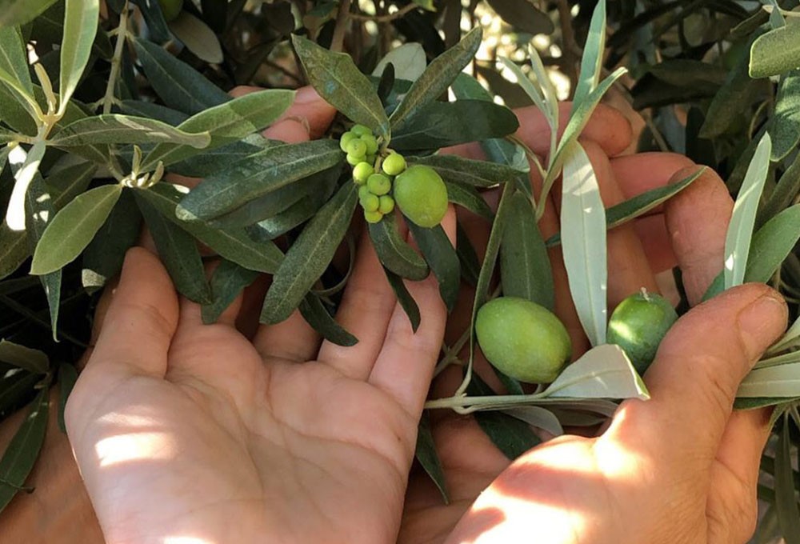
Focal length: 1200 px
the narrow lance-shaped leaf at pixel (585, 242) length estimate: 6 cm
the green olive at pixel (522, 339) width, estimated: 2 cm
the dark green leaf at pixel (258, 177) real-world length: 4 cm
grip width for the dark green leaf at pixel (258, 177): 1 cm
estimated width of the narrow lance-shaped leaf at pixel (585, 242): 1 cm
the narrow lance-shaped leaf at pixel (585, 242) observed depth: 33 cm
